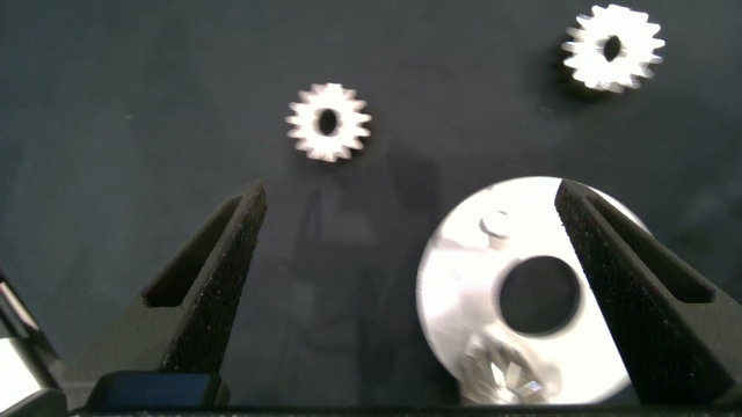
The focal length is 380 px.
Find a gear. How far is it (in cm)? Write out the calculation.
Pixel: (328, 119)
Opposite edges: (328, 83), (328, 161)
Span in pixels = 161 - 83 = 78 px
True span: about 4.2 cm
Depth = focal length * true span / span in pixels = 380 * 4.2 / 78 = 20.5 cm
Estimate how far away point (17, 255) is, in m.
0.255
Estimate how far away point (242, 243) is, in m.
0.104
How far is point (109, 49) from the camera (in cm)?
23.9
